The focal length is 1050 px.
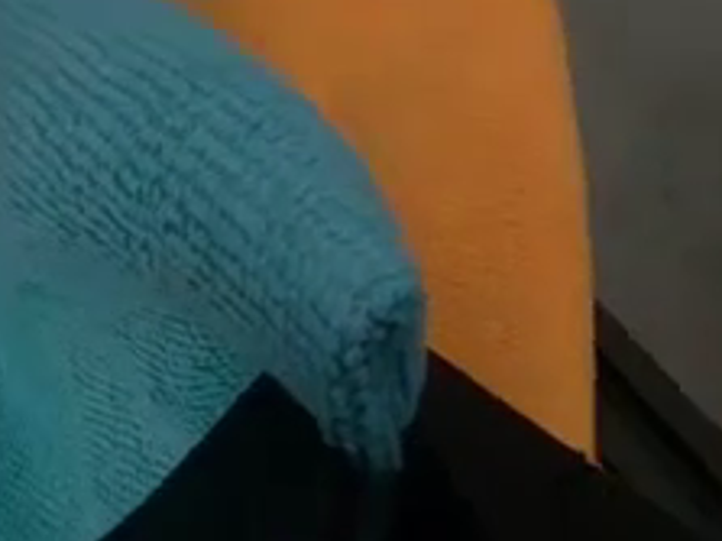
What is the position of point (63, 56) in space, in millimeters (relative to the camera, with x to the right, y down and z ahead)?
(-34, -24, 116)

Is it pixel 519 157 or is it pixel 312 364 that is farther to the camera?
pixel 519 157

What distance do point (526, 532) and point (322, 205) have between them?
0.037 m

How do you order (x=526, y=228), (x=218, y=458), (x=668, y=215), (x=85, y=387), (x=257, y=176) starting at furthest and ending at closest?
(x=668, y=215)
(x=526, y=228)
(x=85, y=387)
(x=257, y=176)
(x=218, y=458)

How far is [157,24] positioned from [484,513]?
2.65 inches

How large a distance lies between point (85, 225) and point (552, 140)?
4.39 inches

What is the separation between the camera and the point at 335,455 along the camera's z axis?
0.265 feet

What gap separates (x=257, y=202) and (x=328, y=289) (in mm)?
12

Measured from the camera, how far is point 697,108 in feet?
3.788

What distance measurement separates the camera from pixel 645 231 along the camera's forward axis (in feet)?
3.614

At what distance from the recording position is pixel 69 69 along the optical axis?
0.115 m

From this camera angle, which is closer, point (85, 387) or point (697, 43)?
point (85, 387)

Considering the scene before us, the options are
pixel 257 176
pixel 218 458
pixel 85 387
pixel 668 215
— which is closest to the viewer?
pixel 218 458

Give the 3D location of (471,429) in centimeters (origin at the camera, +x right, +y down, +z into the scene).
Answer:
(0.8, 1.2, 8.2)

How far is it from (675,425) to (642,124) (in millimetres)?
1005

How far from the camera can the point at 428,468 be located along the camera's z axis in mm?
80

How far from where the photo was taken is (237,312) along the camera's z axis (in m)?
0.097

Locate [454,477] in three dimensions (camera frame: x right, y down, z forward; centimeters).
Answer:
(0.6, 1.4, 7.5)

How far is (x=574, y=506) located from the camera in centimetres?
7.0

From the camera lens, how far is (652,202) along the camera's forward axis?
3.656 feet

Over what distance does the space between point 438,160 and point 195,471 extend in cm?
13.9

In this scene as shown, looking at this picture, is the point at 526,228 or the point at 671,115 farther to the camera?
the point at 671,115

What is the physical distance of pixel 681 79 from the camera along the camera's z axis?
1169 millimetres
